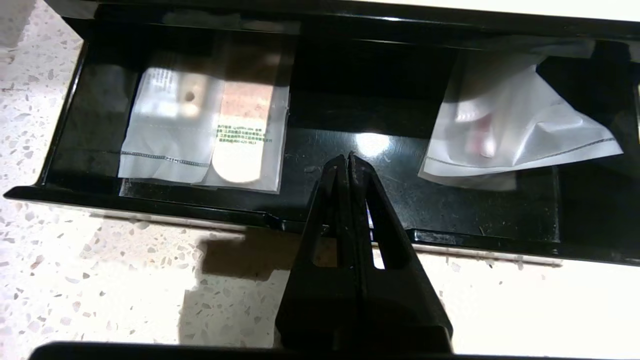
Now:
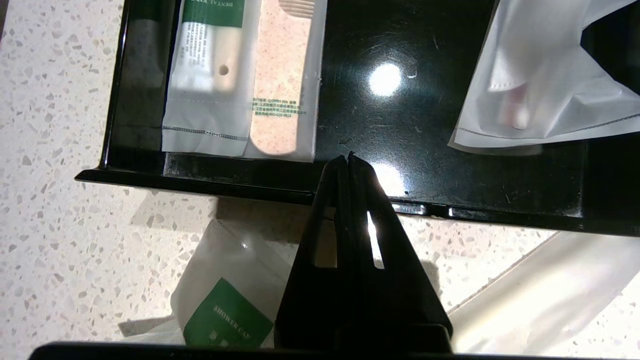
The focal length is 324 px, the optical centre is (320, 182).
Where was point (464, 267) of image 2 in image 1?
out of view
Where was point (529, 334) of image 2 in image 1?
out of view
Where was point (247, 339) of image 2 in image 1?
out of view
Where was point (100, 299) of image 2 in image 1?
out of view
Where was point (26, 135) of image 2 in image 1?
out of view
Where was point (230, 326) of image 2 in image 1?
out of view
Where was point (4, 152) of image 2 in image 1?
out of view
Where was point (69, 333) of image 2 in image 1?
out of view
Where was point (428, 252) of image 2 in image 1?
out of view
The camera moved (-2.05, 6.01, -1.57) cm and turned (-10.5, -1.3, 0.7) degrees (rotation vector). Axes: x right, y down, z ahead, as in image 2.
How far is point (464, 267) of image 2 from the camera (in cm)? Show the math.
In image 1: out of view, so can't triangulate
Estimated depth ≈ 15.0 cm
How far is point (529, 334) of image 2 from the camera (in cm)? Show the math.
In image 1: out of view, so can't triangulate
Estimated depth ≈ 13.6 cm
